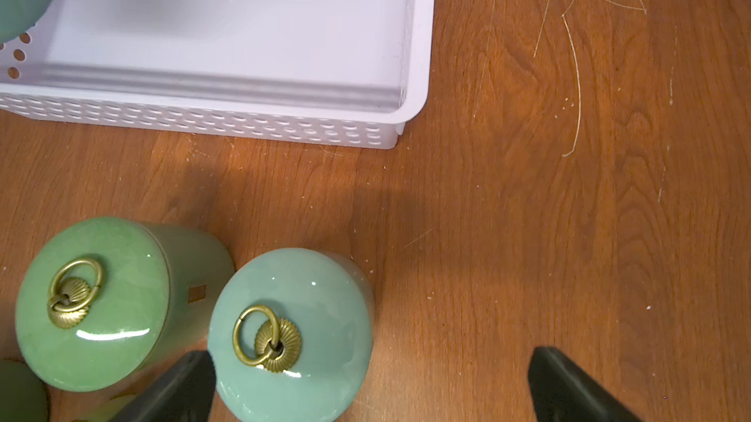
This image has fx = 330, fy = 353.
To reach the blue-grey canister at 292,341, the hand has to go left.
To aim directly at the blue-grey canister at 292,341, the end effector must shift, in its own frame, down.
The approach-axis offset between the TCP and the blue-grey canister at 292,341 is 4 centimetres.
